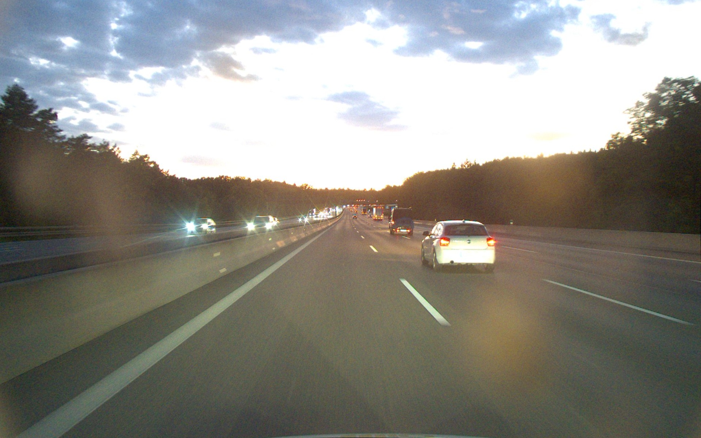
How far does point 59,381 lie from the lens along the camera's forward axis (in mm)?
5411

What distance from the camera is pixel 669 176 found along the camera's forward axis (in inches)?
2417

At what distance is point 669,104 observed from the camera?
61372 mm

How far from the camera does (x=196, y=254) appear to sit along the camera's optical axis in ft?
43.1

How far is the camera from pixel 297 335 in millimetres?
7390

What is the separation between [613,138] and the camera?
2647 inches

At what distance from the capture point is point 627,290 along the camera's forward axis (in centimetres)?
1216

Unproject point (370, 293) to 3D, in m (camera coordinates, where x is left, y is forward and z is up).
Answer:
(-0.29, 11.55, -1.46)

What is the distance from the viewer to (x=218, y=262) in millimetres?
15080

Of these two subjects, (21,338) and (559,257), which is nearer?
(21,338)

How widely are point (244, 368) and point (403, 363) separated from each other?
1.61 metres

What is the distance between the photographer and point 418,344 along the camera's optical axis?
7.03 metres

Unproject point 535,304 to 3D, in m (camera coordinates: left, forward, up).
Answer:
(-3.10, 10.20, -1.47)

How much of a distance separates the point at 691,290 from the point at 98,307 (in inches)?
439

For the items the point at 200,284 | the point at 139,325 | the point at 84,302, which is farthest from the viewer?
the point at 200,284

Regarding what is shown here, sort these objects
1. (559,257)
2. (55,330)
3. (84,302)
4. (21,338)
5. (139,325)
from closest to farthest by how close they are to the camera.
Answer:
(21,338)
(55,330)
(84,302)
(139,325)
(559,257)

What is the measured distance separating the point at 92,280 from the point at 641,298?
9.09m

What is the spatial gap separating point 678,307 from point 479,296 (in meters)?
3.36

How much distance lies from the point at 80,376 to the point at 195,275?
23.2 feet

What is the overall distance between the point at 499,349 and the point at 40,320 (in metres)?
5.03

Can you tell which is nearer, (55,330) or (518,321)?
(55,330)

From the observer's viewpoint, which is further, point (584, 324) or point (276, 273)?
point (276, 273)

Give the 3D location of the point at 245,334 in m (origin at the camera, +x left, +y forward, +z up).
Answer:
(1.41, 7.48, -1.44)
